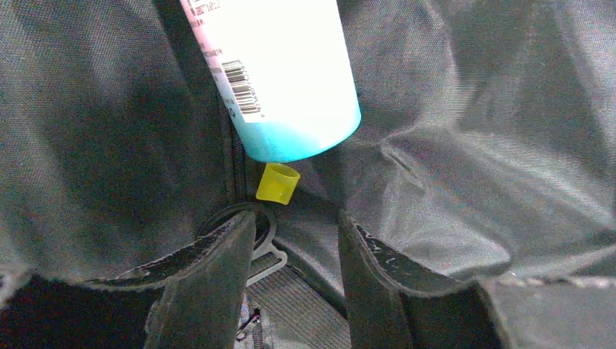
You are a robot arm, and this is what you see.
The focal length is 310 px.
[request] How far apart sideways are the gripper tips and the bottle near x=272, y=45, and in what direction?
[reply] 3mm to the left, more or less.
